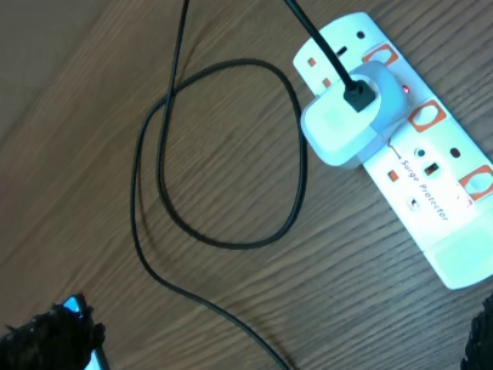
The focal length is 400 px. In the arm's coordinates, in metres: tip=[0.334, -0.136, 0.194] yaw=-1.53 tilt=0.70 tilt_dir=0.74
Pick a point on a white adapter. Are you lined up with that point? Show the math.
White adapter: pixel (340, 129)
Where the gripper would land if lowered straight down: (423, 258)
Gap right in the image ~ -0.039 m
Gap up in the image ~ 0.084 m
Image right, in the arm's axes = (cos(yaw), sin(yaw)) = (cos(-1.53), sin(-1.53)) = (0.041, -0.999)
Image up, in the arm's axes = (-sin(yaw), cos(yaw)) = (0.999, 0.041)
Move = gap right * image right + gap up * image up = -0.039 * (0.041, -0.999) + 0.084 * (0.999, 0.041) = (0.082, 0.042) m
New position = tip + move = (0.334, -0.136) + (0.082, 0.042) = (0.416, -0.094) m
Length of the move = sqrt(0.082**2 + 0.042**2) = 0.092 m
Lined up (within 0.02 m)? 0.092 >= 0.02, so no
